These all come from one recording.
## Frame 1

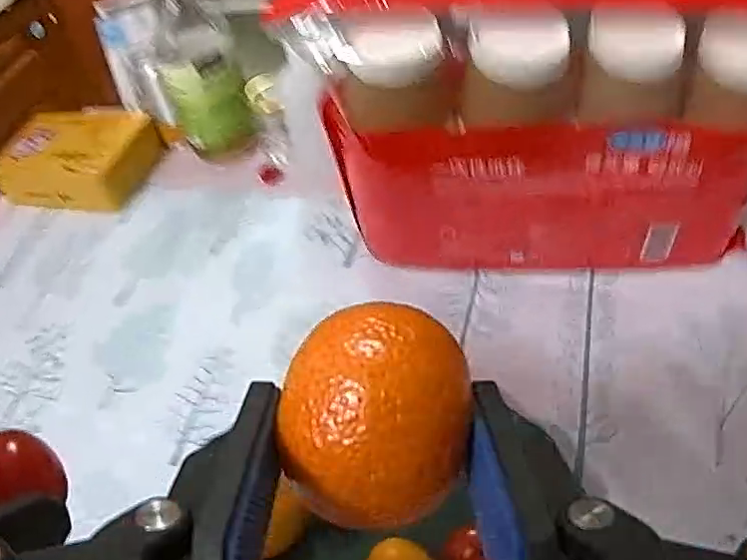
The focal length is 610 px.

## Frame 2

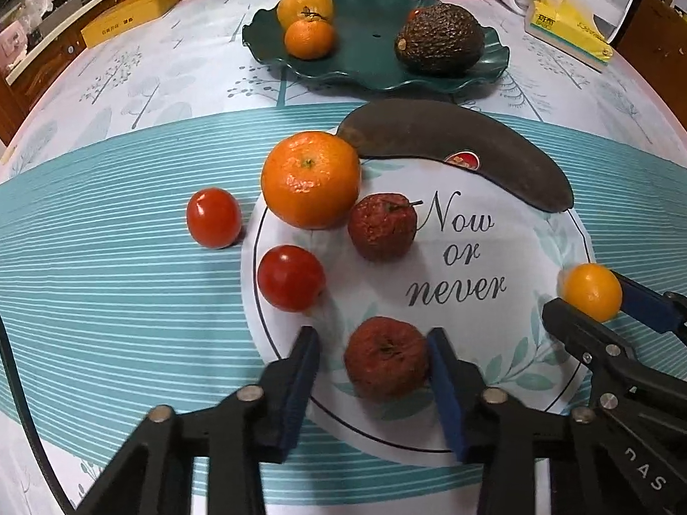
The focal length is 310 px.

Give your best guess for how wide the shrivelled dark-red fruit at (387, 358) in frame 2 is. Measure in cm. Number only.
3.1
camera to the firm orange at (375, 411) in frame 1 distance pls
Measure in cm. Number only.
10.5
